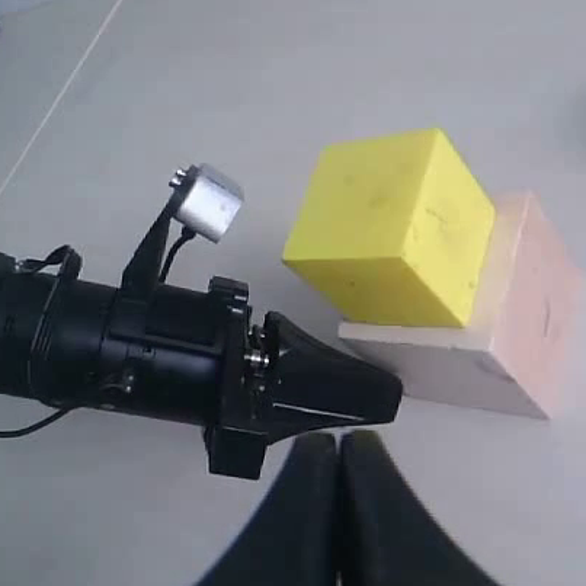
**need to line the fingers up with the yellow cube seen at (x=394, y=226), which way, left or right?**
Hmm, right.

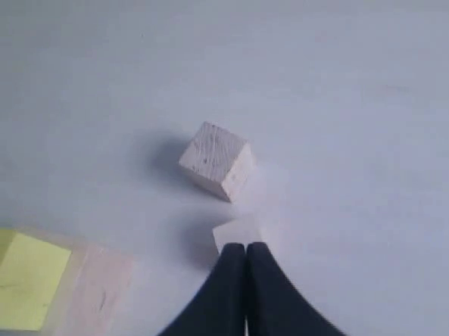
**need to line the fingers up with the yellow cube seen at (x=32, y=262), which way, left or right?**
Hmm, left.

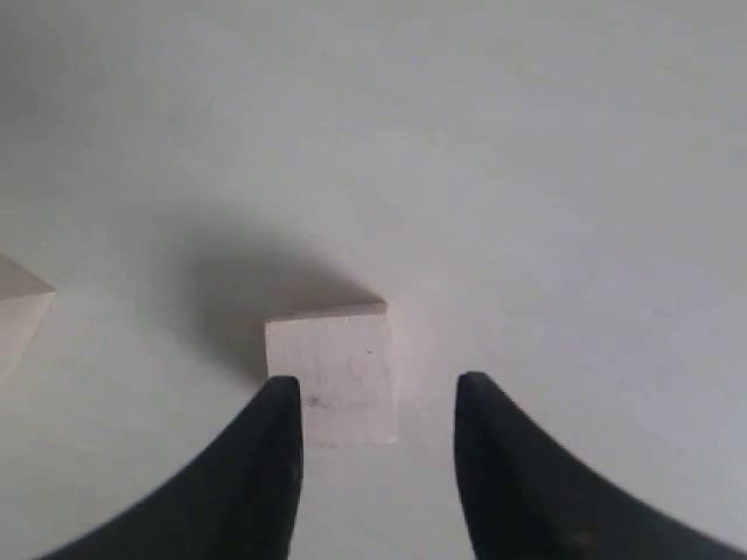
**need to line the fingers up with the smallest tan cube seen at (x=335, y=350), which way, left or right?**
Hmm, left.

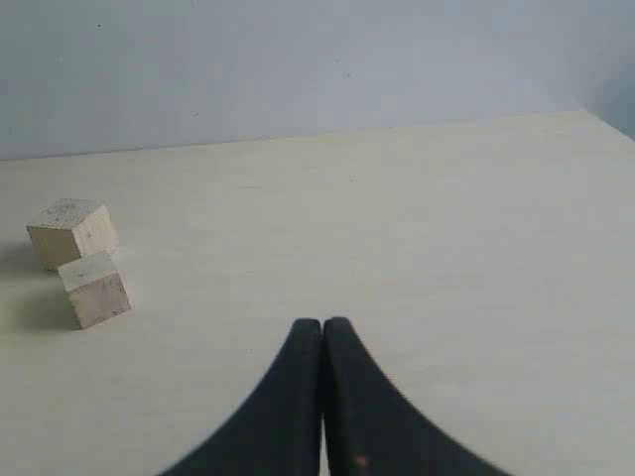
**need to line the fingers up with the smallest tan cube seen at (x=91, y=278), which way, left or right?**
Hmm, left.

